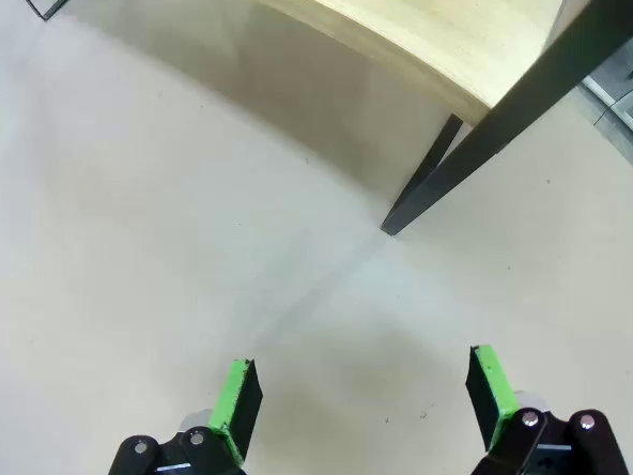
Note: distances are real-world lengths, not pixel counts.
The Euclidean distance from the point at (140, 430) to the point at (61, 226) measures 15.3 centimetres.
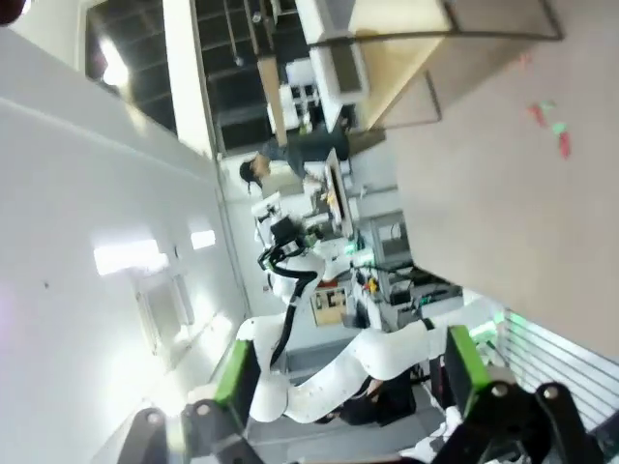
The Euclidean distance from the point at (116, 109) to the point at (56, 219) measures 163.6 centimetres.
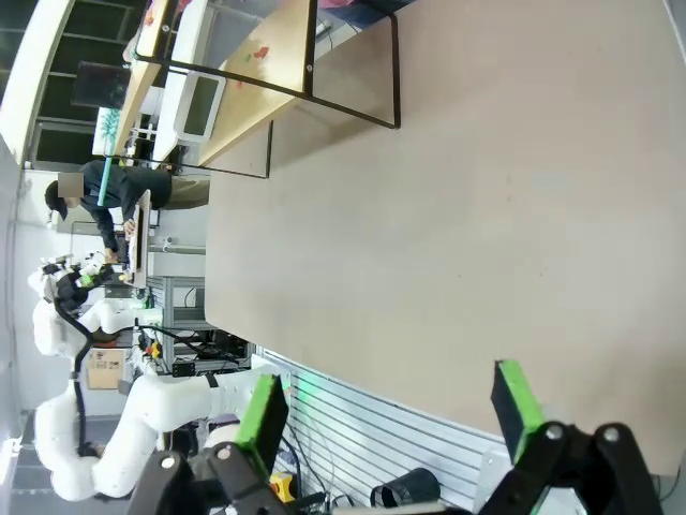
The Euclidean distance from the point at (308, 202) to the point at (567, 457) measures 66.0 centimetres.
